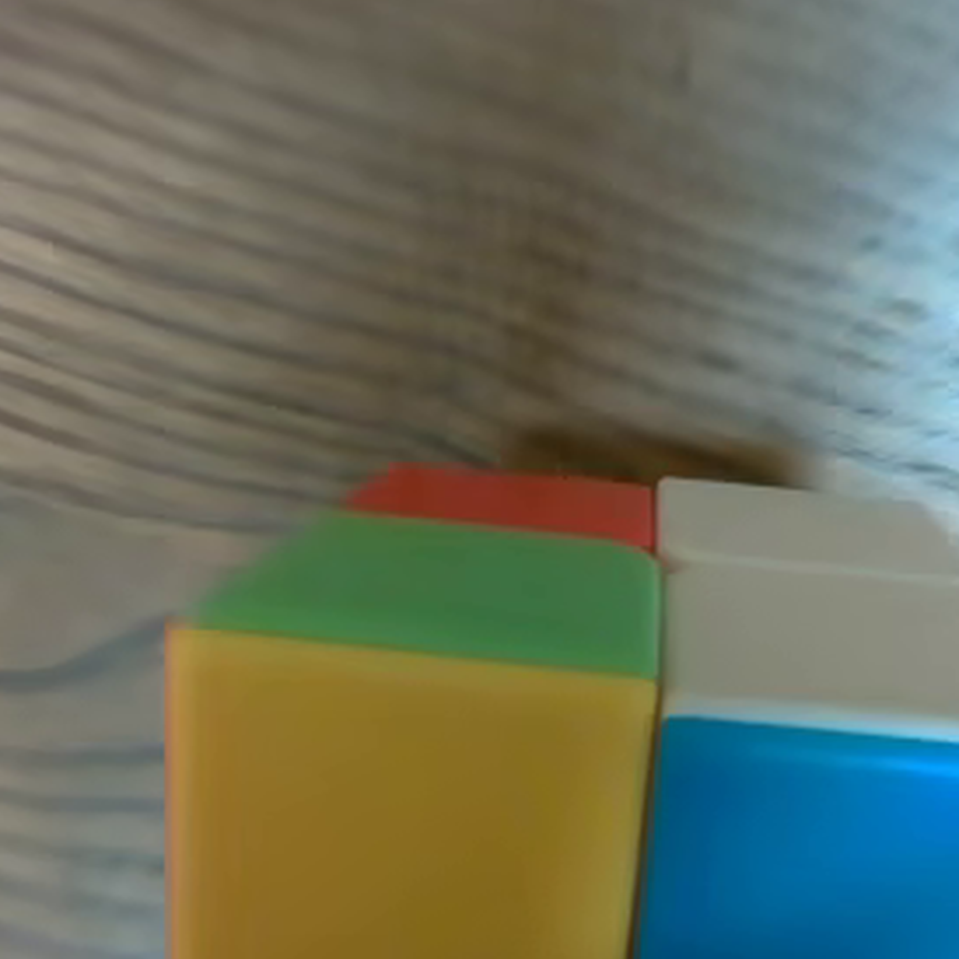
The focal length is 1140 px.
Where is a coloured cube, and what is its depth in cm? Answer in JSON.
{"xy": [414, 663], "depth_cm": 5.7}
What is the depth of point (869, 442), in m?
0.126
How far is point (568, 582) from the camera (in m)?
0.071
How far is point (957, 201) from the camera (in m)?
0.118
